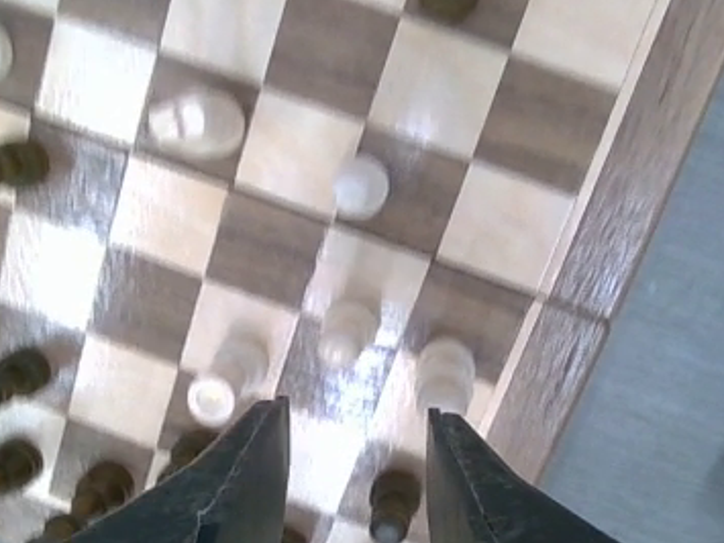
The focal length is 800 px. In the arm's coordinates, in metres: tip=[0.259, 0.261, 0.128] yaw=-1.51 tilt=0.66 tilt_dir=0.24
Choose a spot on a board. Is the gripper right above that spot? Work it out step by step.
Board: pixel (123, 264)
Where the gripper would land: (398, 329)
Error right in the image ≈ -0.082 m
Error up in the image ≈ 0.017 m
Image right, in the arm's axes = (cos(yaw), sin(yaw)) = (cos(-1.51), sin(-1.51)) = (0.061, -0.998)
Image up, in the arm's axes = (-sin(yaw), cos(yaw)) = (0.998, 0.061)
Move = error right * image right + error up * image up = -0.082 * (0.061, -0.998) + 0.017 * (0.998, 0.061) = (0.012, 0.083) m
Target = tip + move = (0.259, 0.261) + (0.012, 0.083) = (0.271, 0.344) m
Distance to move = sqrt(0.012^2 + 0.083^2) = 0.084 m
Lined up (within 0.02 m)? 0.084 >= 0.02, so no
